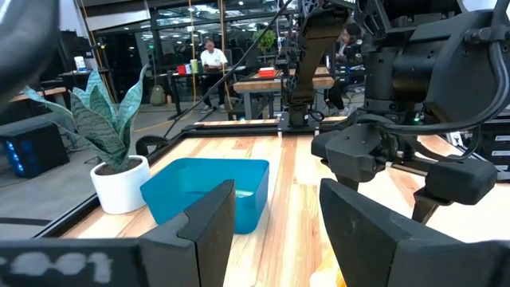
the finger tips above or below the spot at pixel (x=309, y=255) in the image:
above
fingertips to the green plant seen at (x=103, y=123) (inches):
14.8
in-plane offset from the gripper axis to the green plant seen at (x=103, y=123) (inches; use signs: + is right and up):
[-9.6, -1.8]
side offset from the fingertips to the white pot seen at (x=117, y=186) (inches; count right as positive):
-9.8
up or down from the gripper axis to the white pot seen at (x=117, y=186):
down
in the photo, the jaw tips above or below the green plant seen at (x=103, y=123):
below
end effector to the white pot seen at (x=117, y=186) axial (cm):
28.9
